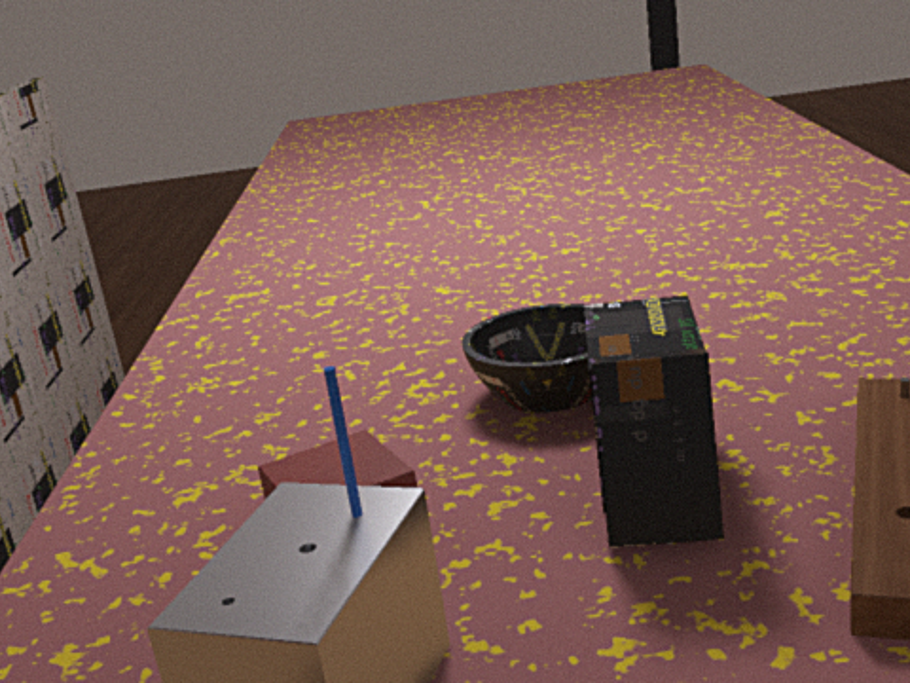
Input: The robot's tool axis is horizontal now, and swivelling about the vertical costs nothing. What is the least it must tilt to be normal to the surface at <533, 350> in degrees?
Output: 32 deg
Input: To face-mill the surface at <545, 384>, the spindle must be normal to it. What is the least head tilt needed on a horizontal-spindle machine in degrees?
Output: 23 deg
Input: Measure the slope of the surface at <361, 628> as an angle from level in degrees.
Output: 90 deg
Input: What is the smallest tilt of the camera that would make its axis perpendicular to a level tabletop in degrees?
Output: 69 deg
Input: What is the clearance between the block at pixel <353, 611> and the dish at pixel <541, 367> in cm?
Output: 18 centimetres
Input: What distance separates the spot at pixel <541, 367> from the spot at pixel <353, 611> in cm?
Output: 25 centimetres
